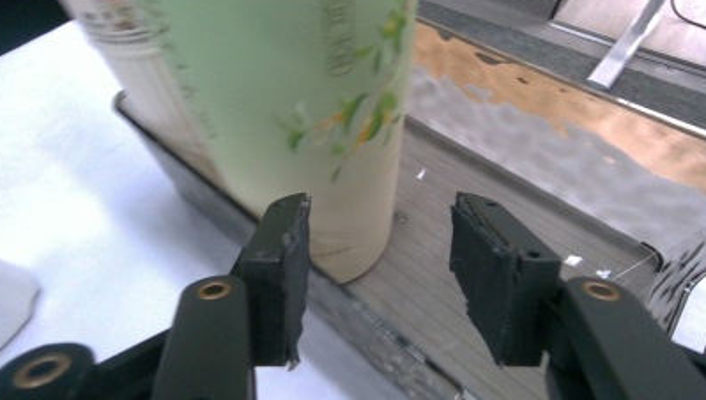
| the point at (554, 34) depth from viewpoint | 139.5 centimeters. |
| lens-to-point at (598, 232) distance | 22.2 centimeters. |
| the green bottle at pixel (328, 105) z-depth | 10.3 centimeters. |
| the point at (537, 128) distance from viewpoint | 21.7 centimeters. |
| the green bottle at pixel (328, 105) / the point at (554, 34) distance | 159.5 centimeters. |
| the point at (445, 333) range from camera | 19.4 centimeters. |
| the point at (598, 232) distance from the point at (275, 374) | 19.5 centimeters. |
